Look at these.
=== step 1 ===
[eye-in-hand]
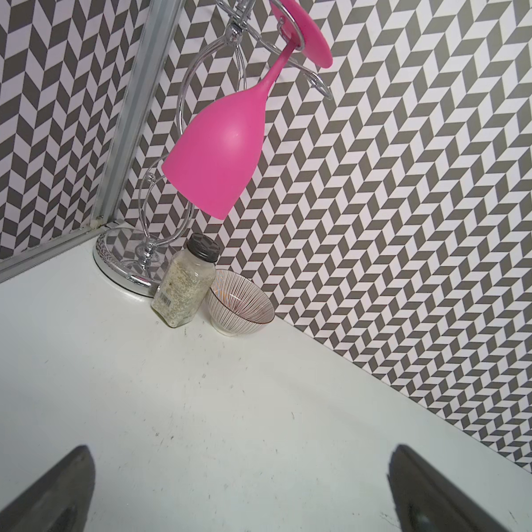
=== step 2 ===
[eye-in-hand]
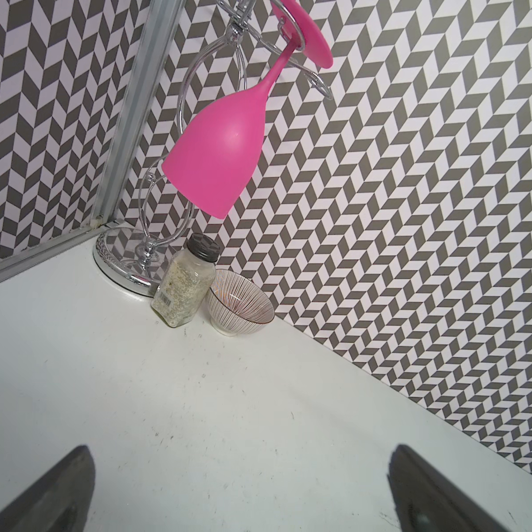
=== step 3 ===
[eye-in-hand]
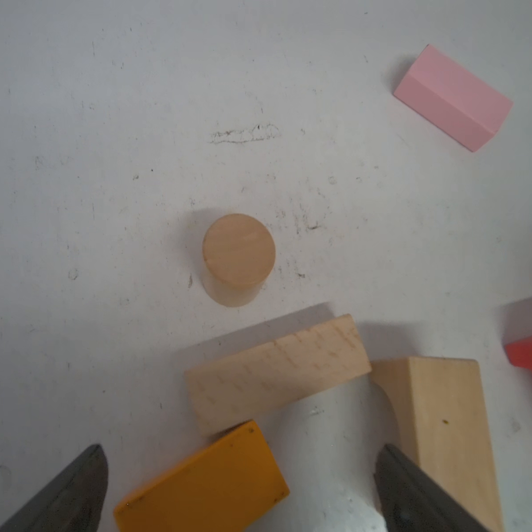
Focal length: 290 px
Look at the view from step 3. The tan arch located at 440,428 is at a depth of 107 mm.
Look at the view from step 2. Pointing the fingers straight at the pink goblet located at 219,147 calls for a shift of 9 mm left and 76 mm up.
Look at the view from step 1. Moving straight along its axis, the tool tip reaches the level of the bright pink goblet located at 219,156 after 231 mm.
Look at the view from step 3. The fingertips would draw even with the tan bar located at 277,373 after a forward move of 33 mm.
